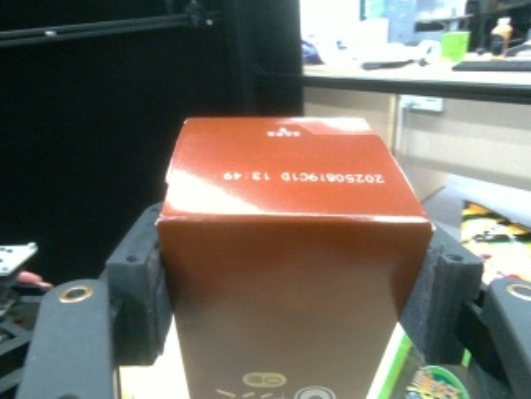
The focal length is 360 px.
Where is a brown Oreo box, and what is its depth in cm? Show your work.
Pixel: (296, 228)
Edges: (163, 258), (422, 258)
Size in pixels = 422 - 163 = 259 px
True size ~ 5.2 cm
Distance = focal length * true size / size in pixels = 360 * 5.2 / 259 = 7.2 cm
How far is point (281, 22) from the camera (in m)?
1.301
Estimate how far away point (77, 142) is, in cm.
121.8
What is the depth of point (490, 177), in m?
1.406
